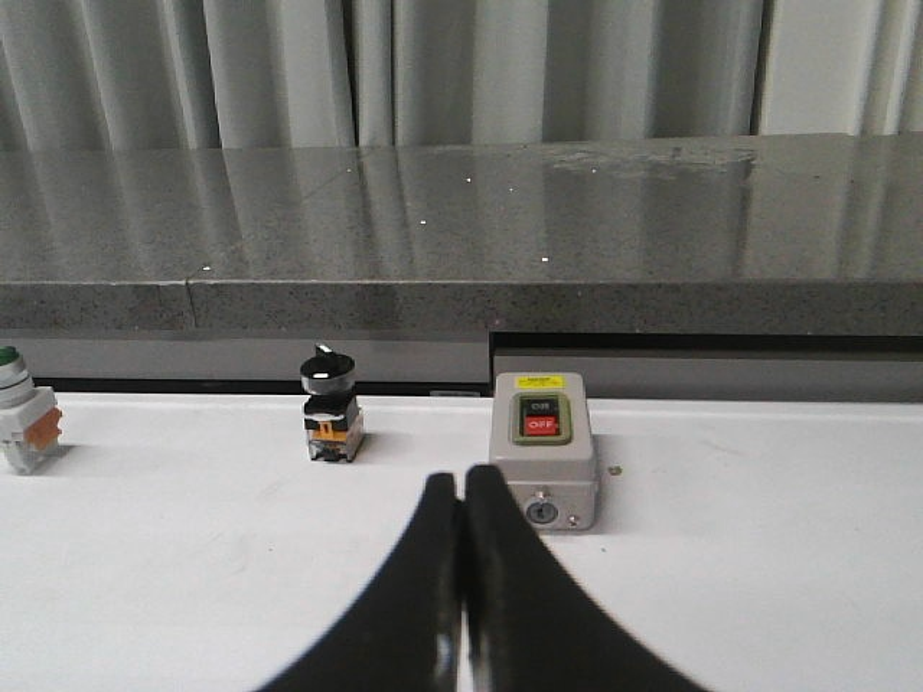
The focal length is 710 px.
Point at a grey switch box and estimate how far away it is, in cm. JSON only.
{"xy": [542, 453], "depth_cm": 38.1}
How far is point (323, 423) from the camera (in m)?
0.45
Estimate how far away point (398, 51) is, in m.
1.01
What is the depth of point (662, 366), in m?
0.52
